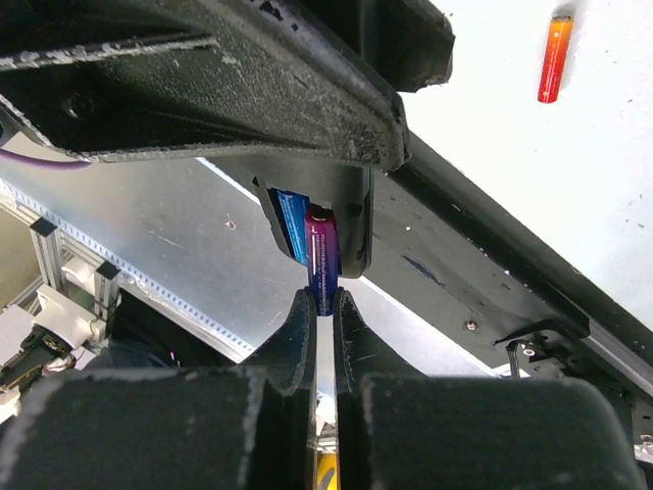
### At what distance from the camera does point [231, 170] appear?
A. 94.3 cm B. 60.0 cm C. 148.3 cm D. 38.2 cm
D.

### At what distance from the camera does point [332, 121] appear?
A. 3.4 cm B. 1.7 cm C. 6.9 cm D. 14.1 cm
C.

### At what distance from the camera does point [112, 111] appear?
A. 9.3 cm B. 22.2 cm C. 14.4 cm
A.

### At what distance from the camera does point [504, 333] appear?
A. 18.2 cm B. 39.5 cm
B.

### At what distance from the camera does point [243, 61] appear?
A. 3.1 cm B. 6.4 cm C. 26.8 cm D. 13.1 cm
B.

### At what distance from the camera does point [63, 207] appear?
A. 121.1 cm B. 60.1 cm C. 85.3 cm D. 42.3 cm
B.

